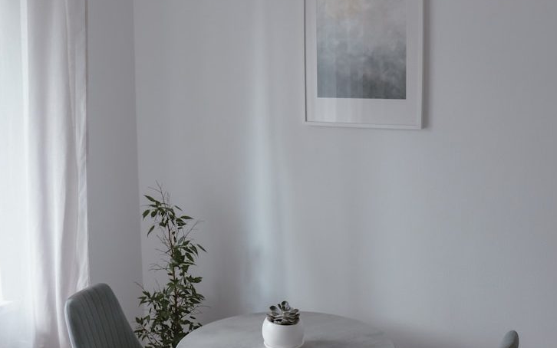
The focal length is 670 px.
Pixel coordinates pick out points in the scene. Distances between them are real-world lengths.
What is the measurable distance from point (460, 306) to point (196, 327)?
1.29 m

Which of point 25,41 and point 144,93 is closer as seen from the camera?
point 25,41

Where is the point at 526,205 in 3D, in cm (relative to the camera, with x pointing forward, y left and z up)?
(237, -89, -11)

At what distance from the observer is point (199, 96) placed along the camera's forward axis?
10.5 ft

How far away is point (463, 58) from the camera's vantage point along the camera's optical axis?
8.09ft

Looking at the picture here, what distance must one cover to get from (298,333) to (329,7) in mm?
1322

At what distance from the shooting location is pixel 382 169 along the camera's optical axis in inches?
106

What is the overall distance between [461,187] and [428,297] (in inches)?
18.1

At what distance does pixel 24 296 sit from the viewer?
2788mm

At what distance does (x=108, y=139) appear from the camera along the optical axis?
3.28m

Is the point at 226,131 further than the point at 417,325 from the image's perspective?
Yes

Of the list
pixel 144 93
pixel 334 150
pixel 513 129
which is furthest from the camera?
pixel 144 93

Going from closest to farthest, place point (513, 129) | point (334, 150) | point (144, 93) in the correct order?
point (513, 129), point (334, 150), point (144, 93)

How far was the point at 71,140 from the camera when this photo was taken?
2872 mm

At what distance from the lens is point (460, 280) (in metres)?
2.54

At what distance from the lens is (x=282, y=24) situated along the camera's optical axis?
9.57ft

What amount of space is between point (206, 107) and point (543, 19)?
5.12 feet

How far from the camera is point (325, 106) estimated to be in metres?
2.82

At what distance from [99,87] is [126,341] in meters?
1.29

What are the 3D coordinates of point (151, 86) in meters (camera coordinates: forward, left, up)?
(3.36, 0.64, 0.44)

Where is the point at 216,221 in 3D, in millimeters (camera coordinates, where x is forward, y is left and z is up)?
(3228, 298, -228)

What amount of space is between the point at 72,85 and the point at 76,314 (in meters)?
1.05

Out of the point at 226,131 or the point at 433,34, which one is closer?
the point at 433,34
